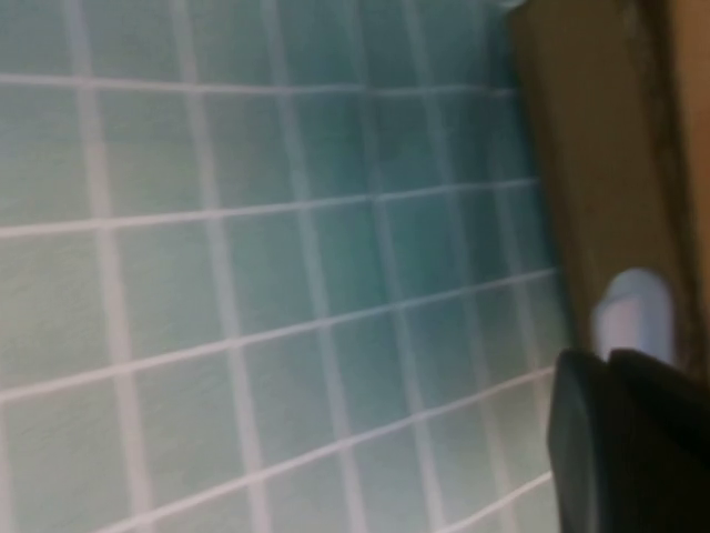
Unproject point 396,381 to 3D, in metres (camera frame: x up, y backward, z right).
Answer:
(-0.044, -0.291, 0.022)

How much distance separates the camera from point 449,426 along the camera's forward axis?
305mm

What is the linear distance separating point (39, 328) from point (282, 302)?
0.089m

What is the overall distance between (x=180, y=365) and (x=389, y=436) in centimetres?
9.8

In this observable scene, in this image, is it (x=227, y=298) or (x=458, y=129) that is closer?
(x=227, y=298)

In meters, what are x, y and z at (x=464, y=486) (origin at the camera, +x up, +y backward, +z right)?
(-0.093, -0.305, 0.054)

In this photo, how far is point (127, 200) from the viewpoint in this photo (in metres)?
0.232

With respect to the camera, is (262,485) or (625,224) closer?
(262,485)

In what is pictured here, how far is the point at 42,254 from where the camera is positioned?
0.214 metres

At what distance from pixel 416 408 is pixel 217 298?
105 mm

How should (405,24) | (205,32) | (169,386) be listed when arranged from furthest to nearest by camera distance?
(405,24), (205,32), (169,386)

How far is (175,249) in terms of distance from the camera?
0.240 metres

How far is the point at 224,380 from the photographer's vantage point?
0.243m

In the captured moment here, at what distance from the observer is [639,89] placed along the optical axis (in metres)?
0.310

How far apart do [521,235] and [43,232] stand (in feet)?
0.769

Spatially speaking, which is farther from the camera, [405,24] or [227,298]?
[405,24]

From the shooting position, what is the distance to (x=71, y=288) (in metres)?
0.217

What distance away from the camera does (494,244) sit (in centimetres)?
34.0

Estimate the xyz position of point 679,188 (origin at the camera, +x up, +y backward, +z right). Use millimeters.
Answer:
(42, -306, 151)

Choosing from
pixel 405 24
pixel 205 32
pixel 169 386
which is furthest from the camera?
pixel 405 24

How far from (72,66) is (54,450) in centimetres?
12.7

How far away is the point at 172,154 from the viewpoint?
24.5 centimetres

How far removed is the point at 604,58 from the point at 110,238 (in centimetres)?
24.0
